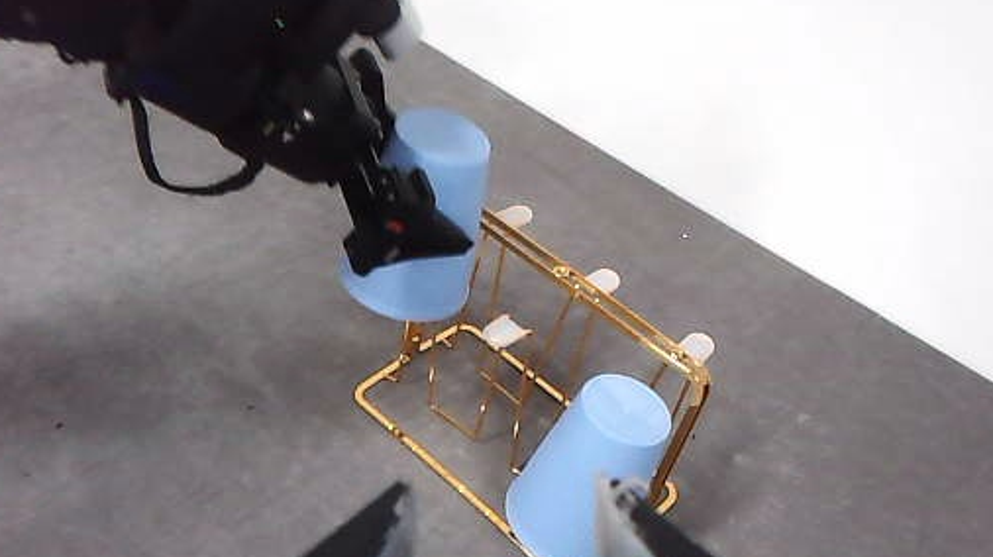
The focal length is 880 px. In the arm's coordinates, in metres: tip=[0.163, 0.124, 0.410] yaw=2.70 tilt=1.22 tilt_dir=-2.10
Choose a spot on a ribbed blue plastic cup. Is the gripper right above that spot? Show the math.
Ribbed blue plastic cup: at (613, 432)
Where the gripper would land: below the image
Gap right in the image ≈ 0.112 m
Gap up in the image ≈ 0.248 m
Image right, in the arm's axes = (cos(yaw), sin(yaw)) = (cos(2.70), sin(2.70)) = (-0.904, 0.427)
Image up, in the arm's axes = (-sin(yaw), cos(yaw)) = (-0.427, -0.904)
Move = gap right × image right + gap up × image up = 0.112 × (-0.904, 0.427) + 0.248 × (-0.427, -0.904) = (-0.207, -0.176) m
Target = tip + move = (0.163, 0.124) + (-0.207, -0.176) = (-0.044, -0.052) m
Distance to move = √((-0.207)² + (-0.176)²) = 0.272 m
Lined up (within 0.02 m)? 0.272 ≥ 0.02, so no
